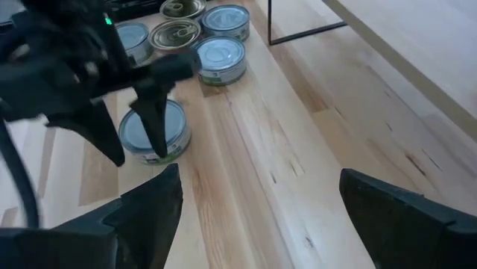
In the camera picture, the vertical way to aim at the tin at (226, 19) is up.
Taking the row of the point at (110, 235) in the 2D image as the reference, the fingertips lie above it.
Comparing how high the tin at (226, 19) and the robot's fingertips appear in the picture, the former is higher.
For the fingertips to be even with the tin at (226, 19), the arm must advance 379 millimetres.
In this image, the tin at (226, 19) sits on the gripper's left.
